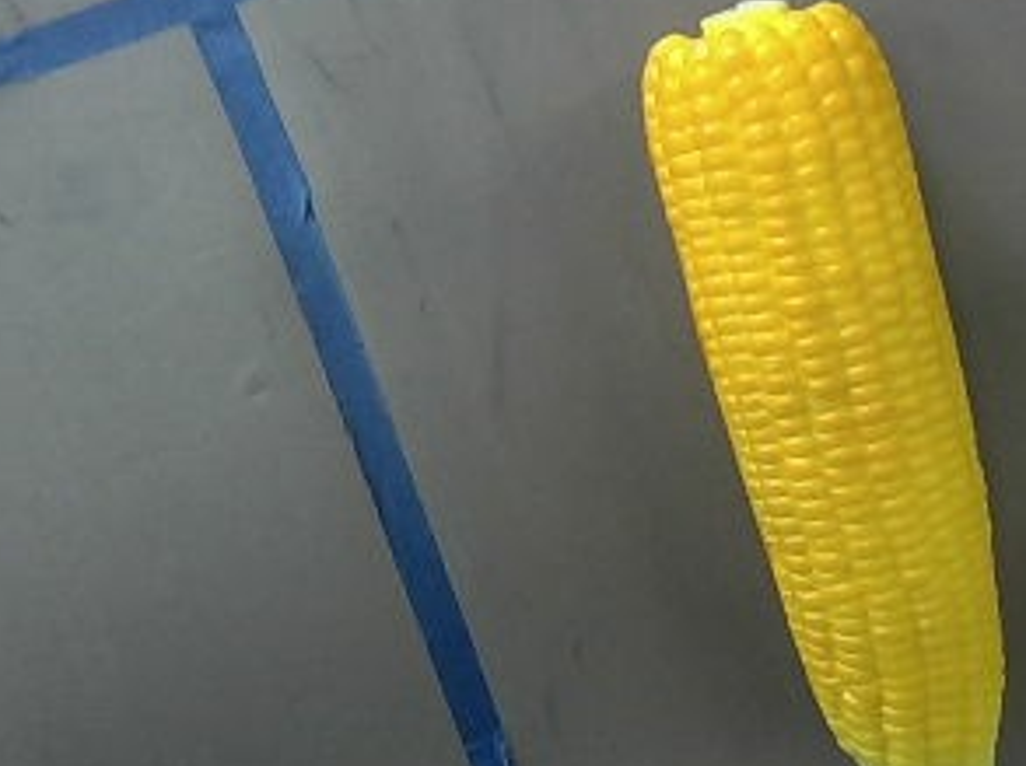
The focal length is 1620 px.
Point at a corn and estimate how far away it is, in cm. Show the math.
Pixel: (775, 124)
Endpoints: (742, 471), (969, 410)
Size in the image = √((969 − 742)² + (471 − 410)²) = 235 px
Real size ≈ 4.5 cm
Depth = focal length × real size ÷ size in the image = 1620 × 4.5 ÷ 235 = 31.0 cm
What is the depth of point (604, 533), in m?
0.351
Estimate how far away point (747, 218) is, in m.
0.296
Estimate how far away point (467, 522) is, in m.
0.351
